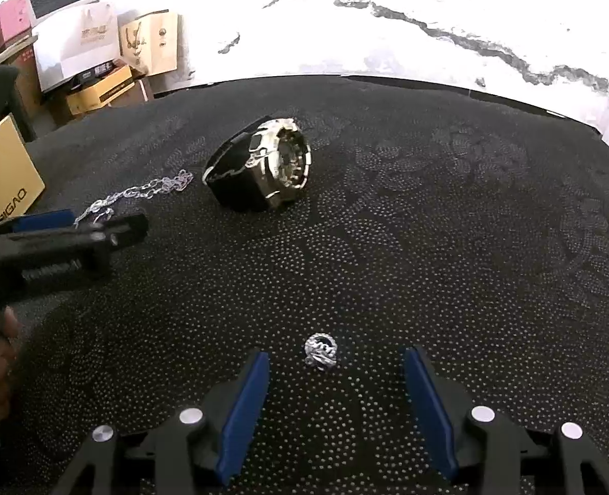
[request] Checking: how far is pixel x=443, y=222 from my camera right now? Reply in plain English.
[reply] Looks like 17.2 cm.
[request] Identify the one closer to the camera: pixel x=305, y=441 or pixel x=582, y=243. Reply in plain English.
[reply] Closer: pixel x=305, y=441
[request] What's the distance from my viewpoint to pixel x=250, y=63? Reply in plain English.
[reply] Estimated at 138.4 cm.
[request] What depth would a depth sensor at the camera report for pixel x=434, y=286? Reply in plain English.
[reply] Around 14.4 cm.
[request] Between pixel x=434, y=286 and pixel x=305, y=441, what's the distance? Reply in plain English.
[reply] They're about 9.4 cm apart.
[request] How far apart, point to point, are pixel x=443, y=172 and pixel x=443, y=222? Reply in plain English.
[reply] Best guess: 5.4 cm.
